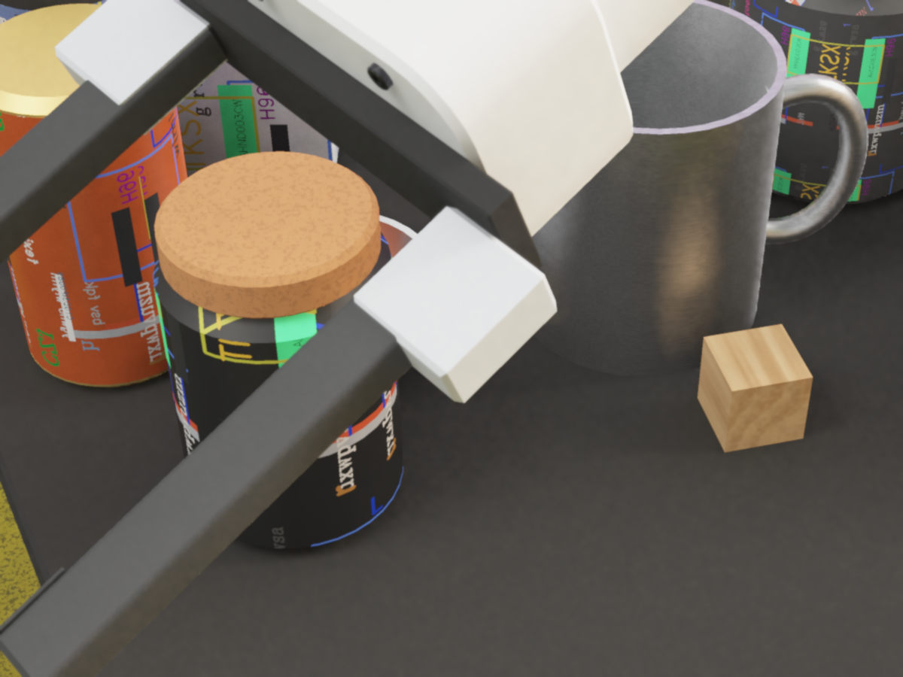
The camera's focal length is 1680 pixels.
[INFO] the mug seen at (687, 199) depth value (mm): 549
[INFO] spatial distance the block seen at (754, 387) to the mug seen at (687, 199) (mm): 66
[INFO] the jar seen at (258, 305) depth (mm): 470
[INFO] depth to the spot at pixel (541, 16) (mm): 269
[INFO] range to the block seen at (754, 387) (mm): 551
